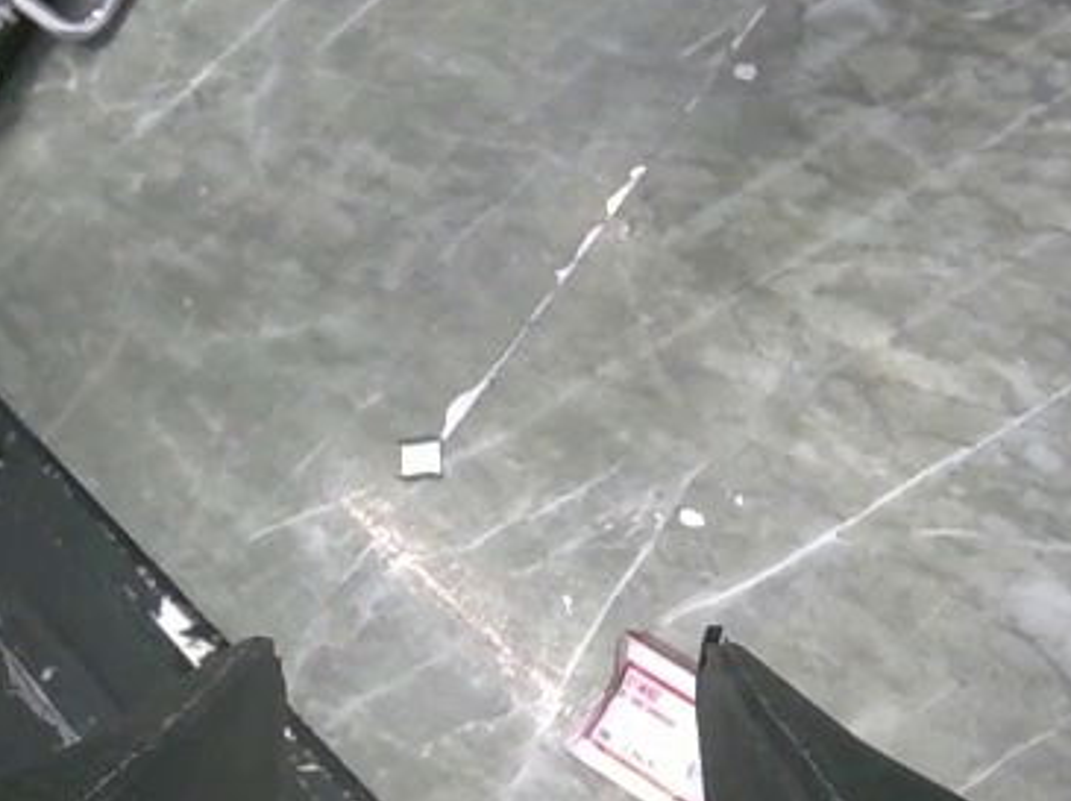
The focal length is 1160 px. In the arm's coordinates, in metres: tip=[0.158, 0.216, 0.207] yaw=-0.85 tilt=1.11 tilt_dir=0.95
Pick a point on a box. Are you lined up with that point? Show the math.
Box: pixel (644, 734)
Where the gripper would land if lowered straight down: (802, 705)
Offset right in the image ≈ -0.043 m
Offset up in the image ≈ -0.009 m
Image right, in the arm's axes = (cos(yaw), sin(yaw)) = (cos(-0.85), sin(-0.85)) = (0.660, -0.751)
Image up, in the arm's axes = (-sin(yaw), cos(yaw)) = (0.751, 0.660)
Move = offset right · image right + offset up · image up = -0.043 · (0.660, -0.751) + (-0.009) · (0.751, 0.660) = (-0.035, 0.026) m
Goal = tip + move = (0.158, 0.216) + (-0.035, 0.026) = (0.123, 0.242) m
Distance to move = √((-0.035)² + 0.026²) = 0.044 m
Lined up (within 0.02 m)? 0.044 ≥ 0.02, so no
